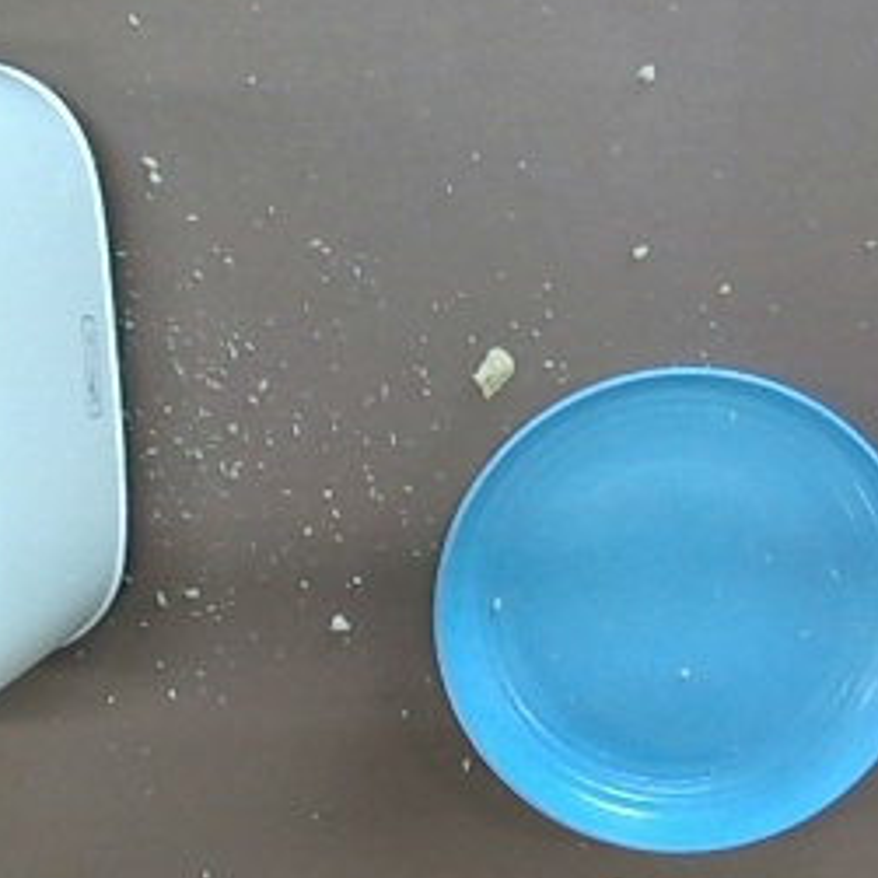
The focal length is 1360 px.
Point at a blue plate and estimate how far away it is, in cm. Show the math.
Position in the image: (687, 564)
Opposite edges: (576, 825), (792, 394)
Size in the image = √((792 − 576)² + (825 − 394)²) = 482 px
True size ≈ 19.5 cm
Depth = focal length × true size ÷ size in the image = 1360 × 19.5 ÷ 482 = 55.0 cm
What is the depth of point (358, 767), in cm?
57.0
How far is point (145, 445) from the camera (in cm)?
54.8
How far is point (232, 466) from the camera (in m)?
0.549
